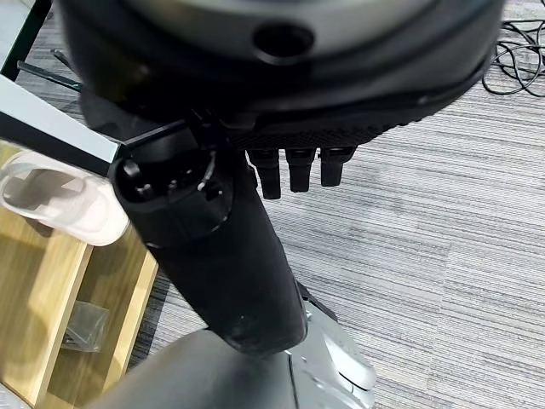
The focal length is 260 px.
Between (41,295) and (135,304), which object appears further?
(135,304)

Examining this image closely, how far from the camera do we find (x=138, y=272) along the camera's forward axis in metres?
0.544

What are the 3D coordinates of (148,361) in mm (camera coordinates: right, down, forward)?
(-47, 57, 99)

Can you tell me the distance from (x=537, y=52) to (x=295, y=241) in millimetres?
662

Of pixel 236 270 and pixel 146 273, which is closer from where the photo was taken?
pixel 236 270

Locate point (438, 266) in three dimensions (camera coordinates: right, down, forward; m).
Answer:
(0.330, 0.104, 0.510)

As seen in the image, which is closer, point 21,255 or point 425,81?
point 425,81

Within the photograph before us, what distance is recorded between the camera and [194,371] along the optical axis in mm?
91

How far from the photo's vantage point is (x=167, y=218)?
0.061 meters

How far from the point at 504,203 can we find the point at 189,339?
0.636 m

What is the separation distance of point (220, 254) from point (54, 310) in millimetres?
456

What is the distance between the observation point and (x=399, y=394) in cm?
48.0

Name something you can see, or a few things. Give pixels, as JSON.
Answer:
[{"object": "grey carpet", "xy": [443, 222]}]

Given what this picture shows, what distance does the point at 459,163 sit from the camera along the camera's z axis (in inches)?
21.30

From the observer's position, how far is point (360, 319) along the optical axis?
1.706 feet

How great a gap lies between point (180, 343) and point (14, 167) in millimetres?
443

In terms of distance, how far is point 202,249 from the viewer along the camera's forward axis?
0.220ft

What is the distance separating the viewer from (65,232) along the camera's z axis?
37.9cm
